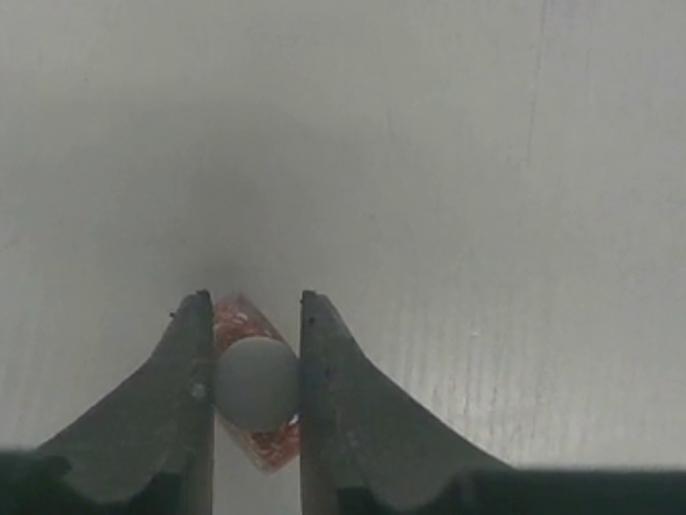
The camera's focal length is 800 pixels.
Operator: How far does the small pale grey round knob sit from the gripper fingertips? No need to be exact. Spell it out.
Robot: twenty-eight millimetres
